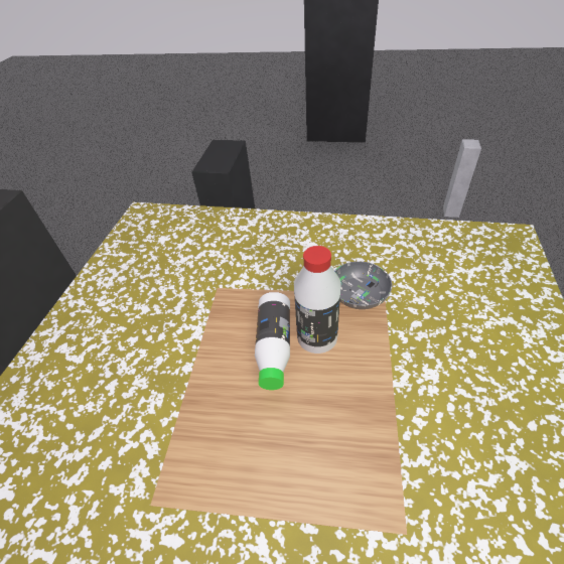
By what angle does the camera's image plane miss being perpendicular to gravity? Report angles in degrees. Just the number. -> 44
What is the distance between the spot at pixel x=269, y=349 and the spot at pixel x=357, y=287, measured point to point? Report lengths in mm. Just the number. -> 182
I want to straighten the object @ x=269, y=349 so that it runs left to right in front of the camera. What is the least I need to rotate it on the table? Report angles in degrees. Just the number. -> 89
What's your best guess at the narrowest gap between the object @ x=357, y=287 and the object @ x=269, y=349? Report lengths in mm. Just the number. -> 61
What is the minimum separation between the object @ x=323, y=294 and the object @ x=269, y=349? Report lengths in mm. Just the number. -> 8
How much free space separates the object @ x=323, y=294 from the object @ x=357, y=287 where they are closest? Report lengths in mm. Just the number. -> 27
